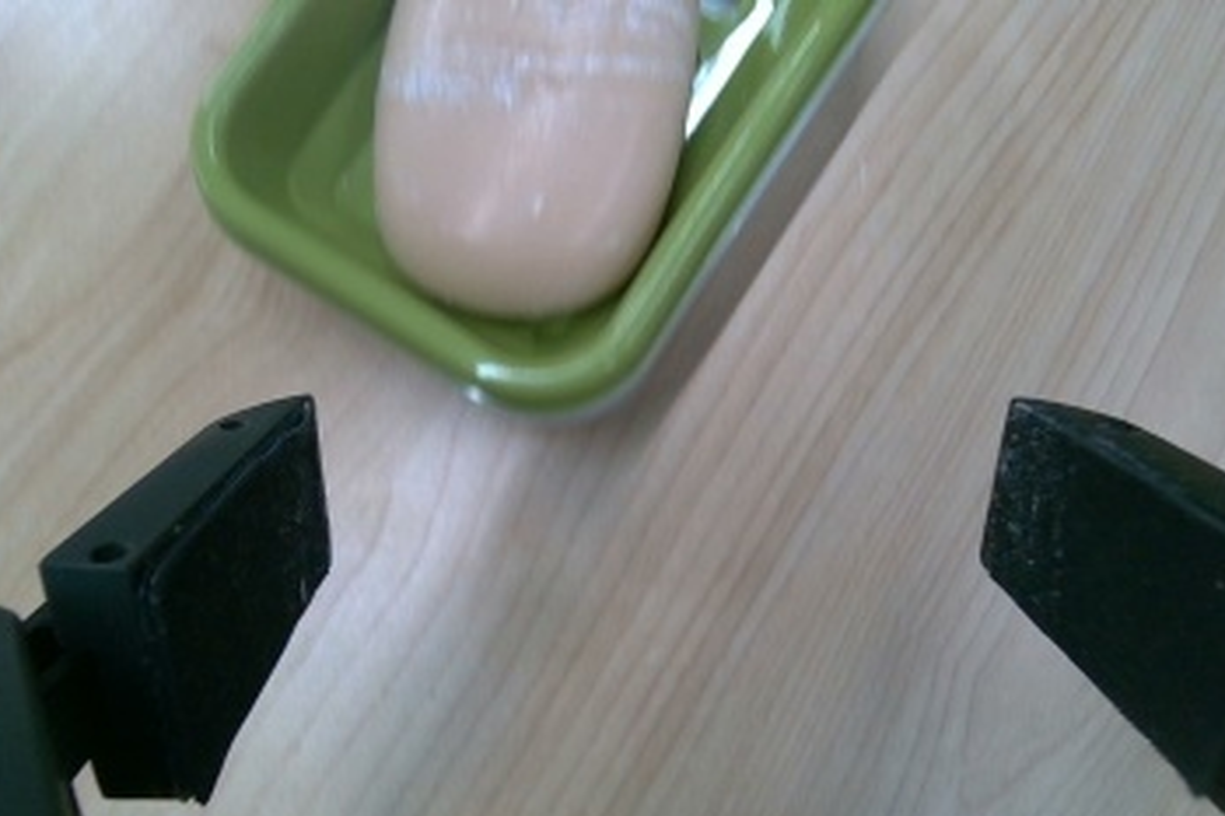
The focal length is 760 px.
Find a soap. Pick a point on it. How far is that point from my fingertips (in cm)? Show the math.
Where the fingertips would meet: pixel (642, 471), depth ≈ 11.4 cm
Soap: pixel (533, 89), depth ≈ 13.3 cm
Ahead = object depth − fingertip depth = 13.3 − 11.4 = 1.9 cm
Right of the fingertips ≈ -1.7 cm
Down from the fingertips ≈ -6.5 cm
Straight-line distance = √(ahead² + right² + down²) = √(1.9² + (-1.7)² + (-6.5)²) = 7.0 cm
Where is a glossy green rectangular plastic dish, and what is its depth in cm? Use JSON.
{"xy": [281, 141], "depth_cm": 15.0}
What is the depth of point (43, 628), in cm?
6.4
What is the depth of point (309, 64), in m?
0.149
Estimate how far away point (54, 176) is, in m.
0.176
